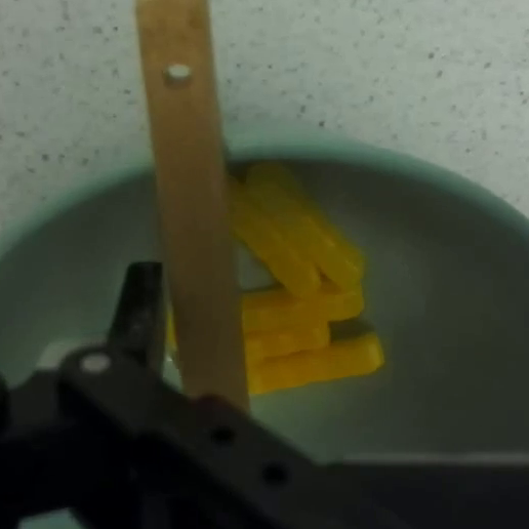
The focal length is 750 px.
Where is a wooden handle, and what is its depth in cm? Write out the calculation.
Pixel: (182, 110)
Edge pixels: (158, 202), (226, 194)
Size in the image = sqrt((226 - 158)^2 + (202 - 194)^2) = 68 px
Physical size ≈ 1.3 cm
Depth = focal length * physical size / size in the image = 750 * 1.3 / 68 = 14.3 cm
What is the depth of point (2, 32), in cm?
22.7
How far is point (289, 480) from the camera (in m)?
0.084
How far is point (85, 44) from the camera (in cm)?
22.9
